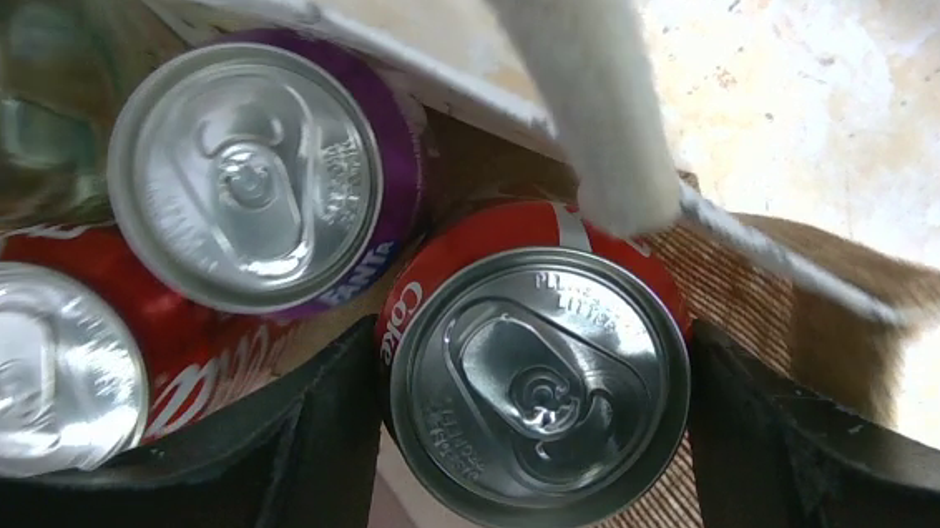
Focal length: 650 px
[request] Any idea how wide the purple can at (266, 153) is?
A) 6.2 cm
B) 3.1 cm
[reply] A
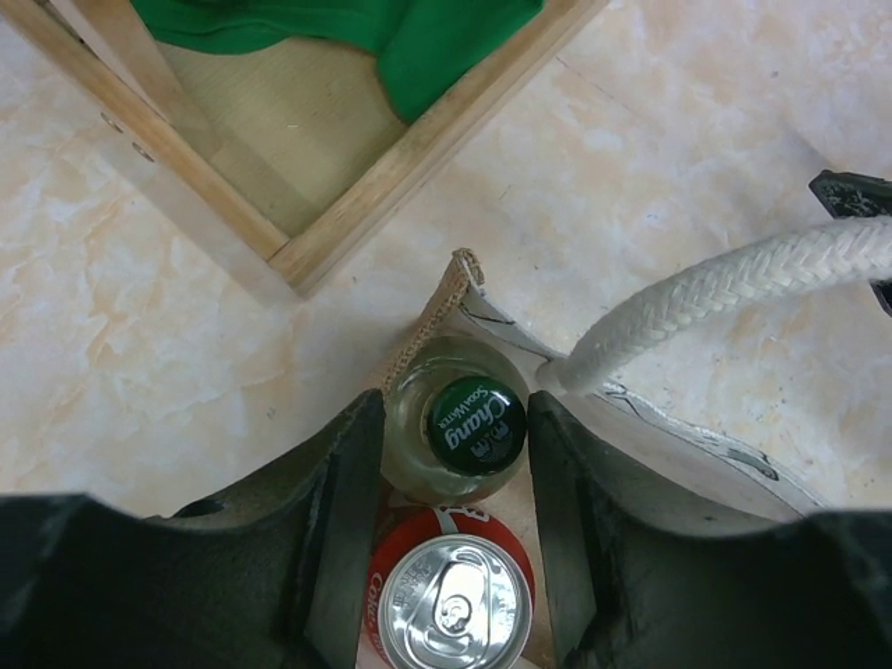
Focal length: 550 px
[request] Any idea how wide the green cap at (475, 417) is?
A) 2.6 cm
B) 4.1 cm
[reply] A
